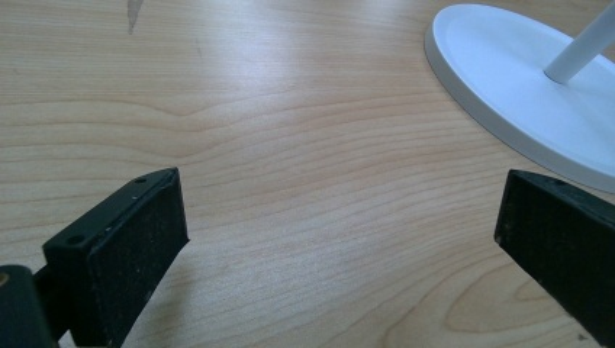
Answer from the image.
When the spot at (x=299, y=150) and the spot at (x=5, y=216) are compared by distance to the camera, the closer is the spot at (x=5, y=216).
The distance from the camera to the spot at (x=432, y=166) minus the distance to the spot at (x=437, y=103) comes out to -36 mm.
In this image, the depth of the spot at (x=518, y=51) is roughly 260 mm.
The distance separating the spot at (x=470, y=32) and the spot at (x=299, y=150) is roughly 204 mm.
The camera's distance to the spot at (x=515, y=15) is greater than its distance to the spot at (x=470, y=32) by 47 mm.
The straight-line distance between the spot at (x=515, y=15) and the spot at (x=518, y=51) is 75 mm.
